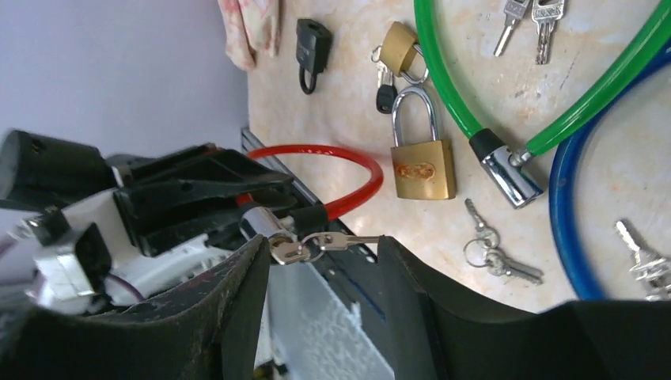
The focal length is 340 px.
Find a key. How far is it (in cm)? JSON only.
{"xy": [546, 25], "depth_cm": 20.4}
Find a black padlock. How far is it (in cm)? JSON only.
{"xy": [315, 37], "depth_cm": 39.1}
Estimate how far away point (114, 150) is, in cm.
67.7
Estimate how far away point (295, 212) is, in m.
0.243
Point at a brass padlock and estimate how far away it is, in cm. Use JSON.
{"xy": [422, 161], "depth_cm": 29.4}
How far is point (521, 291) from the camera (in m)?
0.254
